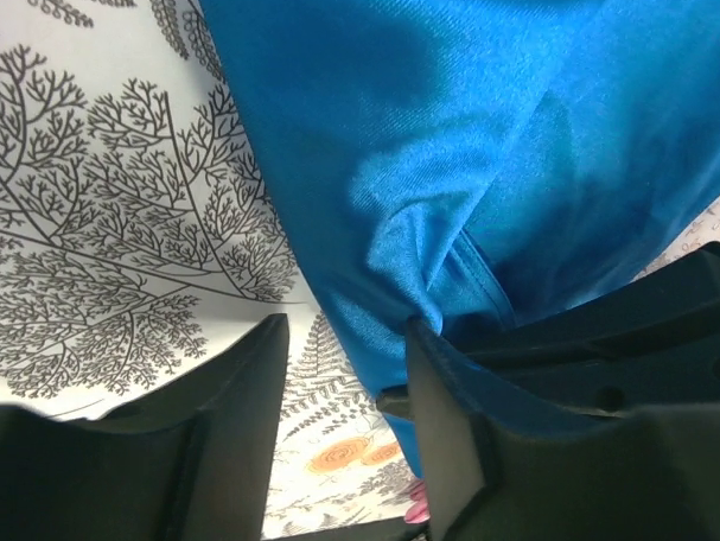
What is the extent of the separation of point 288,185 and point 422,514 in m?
0.360

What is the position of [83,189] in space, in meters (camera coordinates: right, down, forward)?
(-0.059, -0.017, 0.097)

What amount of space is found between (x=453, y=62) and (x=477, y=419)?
6.7cm

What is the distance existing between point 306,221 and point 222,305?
4.4 cm

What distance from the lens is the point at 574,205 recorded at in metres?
0.173

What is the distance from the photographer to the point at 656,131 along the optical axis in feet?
0.541

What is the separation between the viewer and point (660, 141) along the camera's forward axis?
0.556ft

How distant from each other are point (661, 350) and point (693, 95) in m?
0.087

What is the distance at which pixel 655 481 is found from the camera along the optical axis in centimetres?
3.5

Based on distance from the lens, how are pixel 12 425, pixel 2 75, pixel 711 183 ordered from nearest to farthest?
1. pixel 12 425
2. pixel 2 75
3. pixel 711 183

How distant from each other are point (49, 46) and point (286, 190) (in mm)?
51

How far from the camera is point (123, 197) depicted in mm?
102

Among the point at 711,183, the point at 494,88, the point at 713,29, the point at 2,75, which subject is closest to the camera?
the point at 2,75

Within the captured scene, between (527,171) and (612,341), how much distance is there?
0.065 m

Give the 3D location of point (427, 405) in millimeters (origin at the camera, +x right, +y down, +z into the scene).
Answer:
(16, 32, 109)

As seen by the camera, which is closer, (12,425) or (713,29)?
(12,425)

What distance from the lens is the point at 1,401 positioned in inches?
5.10

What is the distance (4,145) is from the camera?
0.084 m

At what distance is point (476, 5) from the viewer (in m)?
0.087

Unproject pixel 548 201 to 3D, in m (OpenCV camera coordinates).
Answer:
(0.066, -0.024, 0.164)

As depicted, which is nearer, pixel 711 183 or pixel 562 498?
pixel 562 498

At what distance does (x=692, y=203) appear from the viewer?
199 millimetres

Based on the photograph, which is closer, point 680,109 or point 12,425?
point 12,425
